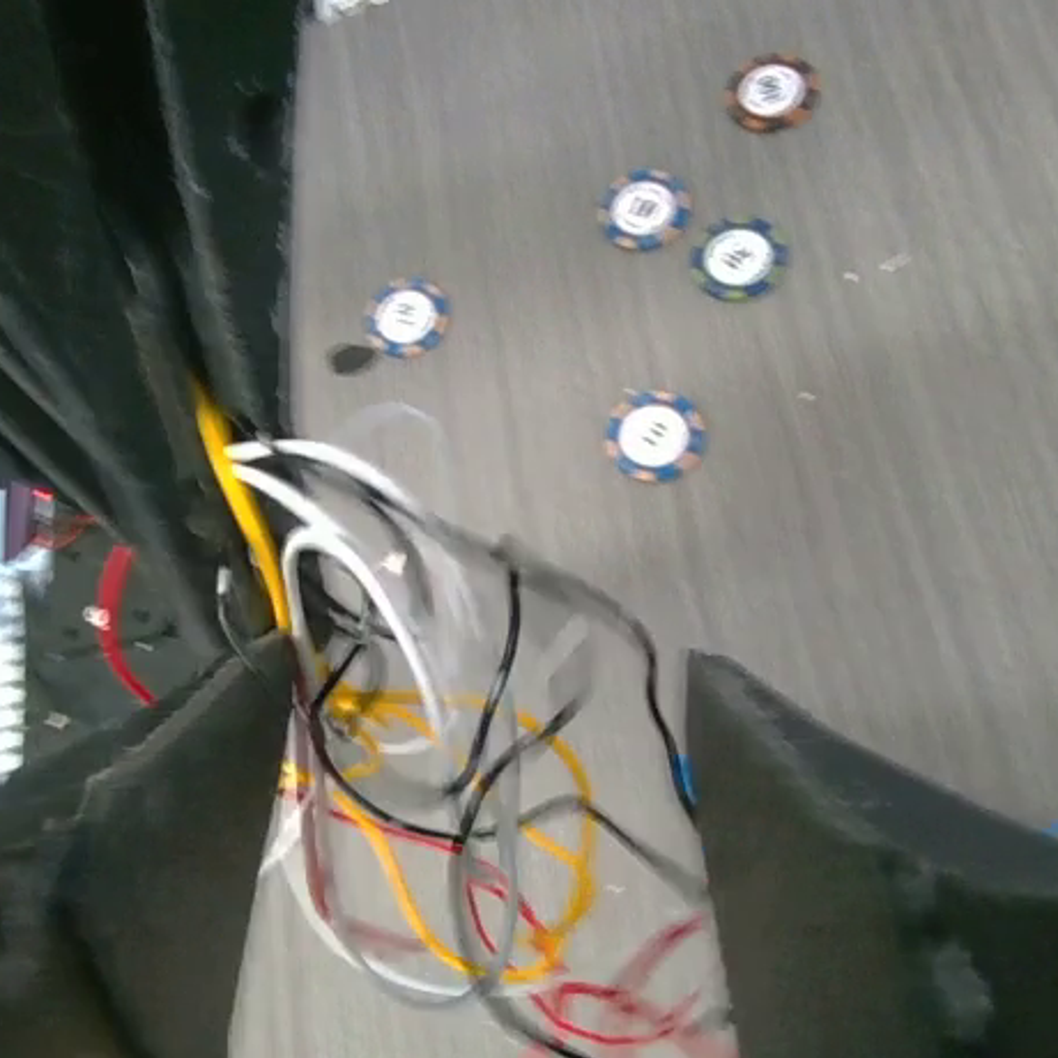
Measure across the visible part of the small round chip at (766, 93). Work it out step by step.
Physical span ~ 4.0 cm
Edges: (728, 101), (819, 83)
Apparent span = sqrt((819 - 728)**2 + (101 - 83)**2) = 93 px
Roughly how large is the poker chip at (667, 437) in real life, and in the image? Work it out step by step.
Physical span ~ 4.2 cm
Edges: (606, 437), (704, 437)
Apparent span = 704 - 606 = 98 px
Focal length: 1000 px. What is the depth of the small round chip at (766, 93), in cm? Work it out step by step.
Depth = focal length * physical span / apparent span = 1000 * 4.0 / 93 = 43.0 cm
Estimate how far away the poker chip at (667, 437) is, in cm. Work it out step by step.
Depth = focal length * physical span / apparent span = 1000 * 4.2 / 98 = 42.9 cm
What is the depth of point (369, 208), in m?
0.503
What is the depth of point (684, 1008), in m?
0.359
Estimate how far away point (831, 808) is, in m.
0.087
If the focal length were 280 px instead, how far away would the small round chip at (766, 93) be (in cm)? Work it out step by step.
Depth = focal length * physical span / apparent span = 280 * 4.0 / 93 = 12.0 cm
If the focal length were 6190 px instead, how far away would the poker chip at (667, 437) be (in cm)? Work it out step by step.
Depth = focal length * physical span / apparent span = 6190 * 4.2 / 98 = 265.3 cm
